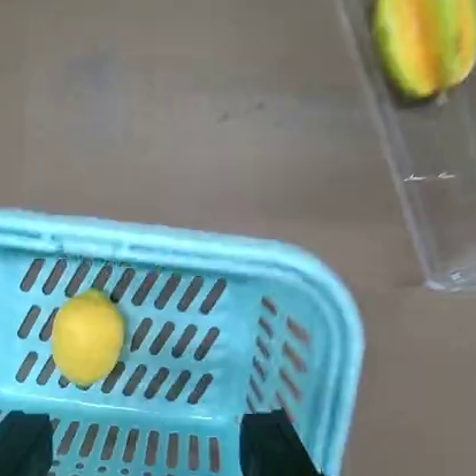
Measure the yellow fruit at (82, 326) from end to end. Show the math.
Actual size ~ 7.8 cm
Edge pixels: (68, 298), (107, 377)
Size in pixels = sqrt((107 - 68)**2 + (377 - 298)**2) = 88 px
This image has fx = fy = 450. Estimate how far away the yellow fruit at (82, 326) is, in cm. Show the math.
Distance from the camera = focal length * actual size / size in pixels = 450 * 7.8 / 88 = 39.9 cm
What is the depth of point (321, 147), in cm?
39.9
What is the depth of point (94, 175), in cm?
41.1
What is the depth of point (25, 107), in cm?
40.2
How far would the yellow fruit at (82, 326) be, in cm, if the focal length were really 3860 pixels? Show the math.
Distance from the camera = focal length * actual size / size in pixels = 3860 * 7.8 / 88 = 342.1 cm
